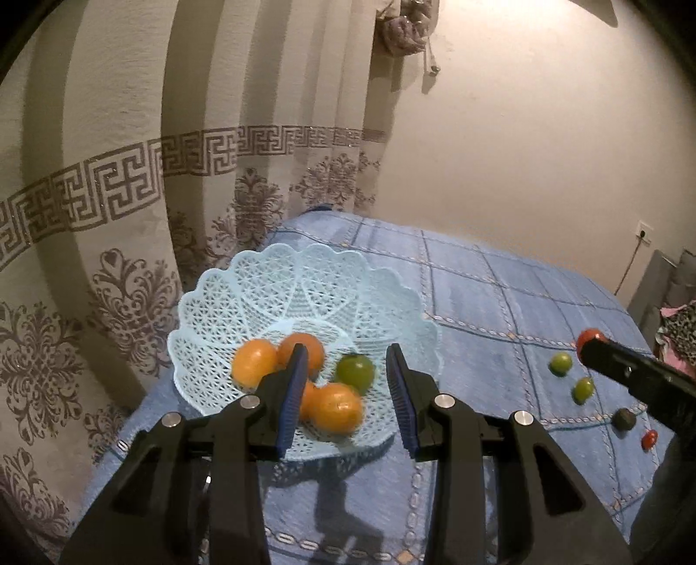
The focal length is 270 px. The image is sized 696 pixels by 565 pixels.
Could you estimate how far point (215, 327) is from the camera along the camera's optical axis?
221 mm

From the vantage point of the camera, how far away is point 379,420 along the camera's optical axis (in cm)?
16.5

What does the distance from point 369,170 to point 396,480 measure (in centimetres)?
108.1

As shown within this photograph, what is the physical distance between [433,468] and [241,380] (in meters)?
0.163

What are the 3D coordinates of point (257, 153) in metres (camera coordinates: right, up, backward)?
(-0.137, 0.204, -0.364)

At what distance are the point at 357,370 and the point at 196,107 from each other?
0.945 feet

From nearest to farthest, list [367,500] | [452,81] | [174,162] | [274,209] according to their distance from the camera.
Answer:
1. [367,500]
2. [174,162]
3. [274,209]
4. [452,81]

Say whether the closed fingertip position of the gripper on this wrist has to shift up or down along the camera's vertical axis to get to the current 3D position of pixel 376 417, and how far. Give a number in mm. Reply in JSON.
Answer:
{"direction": "down", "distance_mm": 58}

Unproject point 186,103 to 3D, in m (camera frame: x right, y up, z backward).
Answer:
(-0.161, 0.185, -0.188)

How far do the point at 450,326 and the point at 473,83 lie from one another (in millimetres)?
1069

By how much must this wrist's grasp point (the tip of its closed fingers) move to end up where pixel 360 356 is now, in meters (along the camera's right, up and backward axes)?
(0.012, -0.021, -0.077)

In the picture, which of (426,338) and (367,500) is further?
(426,338)

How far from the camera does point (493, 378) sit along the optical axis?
0.240 m

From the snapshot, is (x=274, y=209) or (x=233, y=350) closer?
(x=233, y=350)

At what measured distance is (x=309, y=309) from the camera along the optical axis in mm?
283

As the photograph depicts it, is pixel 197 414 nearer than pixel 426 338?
Yes

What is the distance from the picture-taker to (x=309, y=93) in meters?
0.448

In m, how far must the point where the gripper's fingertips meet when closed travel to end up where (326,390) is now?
0.048

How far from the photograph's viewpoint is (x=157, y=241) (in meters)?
0.173

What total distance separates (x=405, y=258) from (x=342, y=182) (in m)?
0.383

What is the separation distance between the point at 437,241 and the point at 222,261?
394 millimetres

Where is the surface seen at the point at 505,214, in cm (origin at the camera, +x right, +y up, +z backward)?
(71.2, 31.7, -101.4)

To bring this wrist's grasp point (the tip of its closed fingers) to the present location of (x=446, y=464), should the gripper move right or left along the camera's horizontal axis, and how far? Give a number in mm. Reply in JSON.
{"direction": "right", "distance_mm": 25}

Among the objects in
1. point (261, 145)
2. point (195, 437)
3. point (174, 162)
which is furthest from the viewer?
point (261, 145)

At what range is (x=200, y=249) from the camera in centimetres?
27.5

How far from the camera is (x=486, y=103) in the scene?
0.798 metres

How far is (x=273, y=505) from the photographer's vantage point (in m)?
0.128
